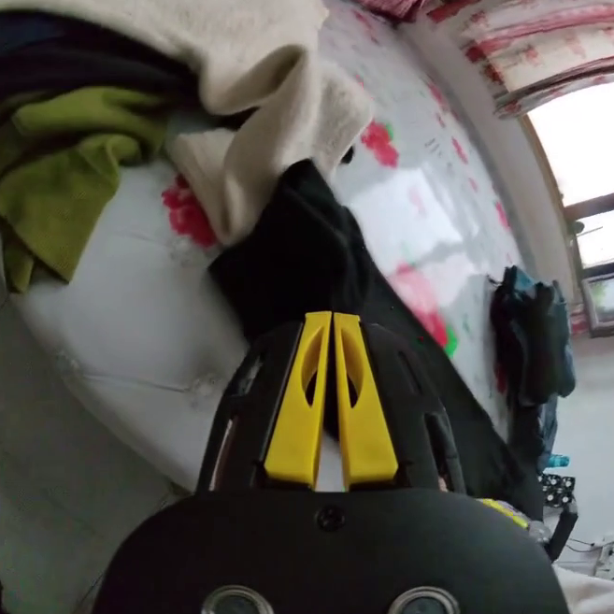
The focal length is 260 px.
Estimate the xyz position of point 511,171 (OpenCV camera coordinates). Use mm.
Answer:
(1263, -882, 1208)

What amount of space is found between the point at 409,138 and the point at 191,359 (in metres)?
0.720

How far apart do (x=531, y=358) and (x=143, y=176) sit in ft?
3.155

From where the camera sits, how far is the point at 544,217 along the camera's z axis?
122.8 cm

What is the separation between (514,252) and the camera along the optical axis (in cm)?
117.2

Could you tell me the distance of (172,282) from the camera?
208mm

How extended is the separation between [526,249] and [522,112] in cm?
91.4

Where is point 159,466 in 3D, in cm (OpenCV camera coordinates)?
(-12.1, 12.3, 16.9)

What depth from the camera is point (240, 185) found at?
0.704 feet

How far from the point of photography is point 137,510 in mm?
147

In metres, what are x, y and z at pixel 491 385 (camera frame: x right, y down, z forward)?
(0.503, 0.216, 0.590)

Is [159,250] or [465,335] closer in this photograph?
[159,250]

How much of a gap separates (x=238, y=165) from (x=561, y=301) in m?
0.879

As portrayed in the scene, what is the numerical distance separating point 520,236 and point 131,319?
2013mm

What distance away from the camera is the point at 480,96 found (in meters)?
1.051

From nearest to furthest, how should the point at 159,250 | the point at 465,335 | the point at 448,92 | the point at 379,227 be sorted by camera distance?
1. the point at 159,250
2. the point at 379,227
3. the point at 465,335
4. the point at 448,92

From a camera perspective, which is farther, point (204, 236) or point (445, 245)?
point (445, 245)

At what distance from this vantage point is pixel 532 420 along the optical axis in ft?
2.101

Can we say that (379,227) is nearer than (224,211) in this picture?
No

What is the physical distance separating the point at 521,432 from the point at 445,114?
1.418 m

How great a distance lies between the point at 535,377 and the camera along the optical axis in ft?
1.966

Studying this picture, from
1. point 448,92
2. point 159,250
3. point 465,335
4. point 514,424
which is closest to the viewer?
point 159,250

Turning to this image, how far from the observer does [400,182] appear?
0.485m
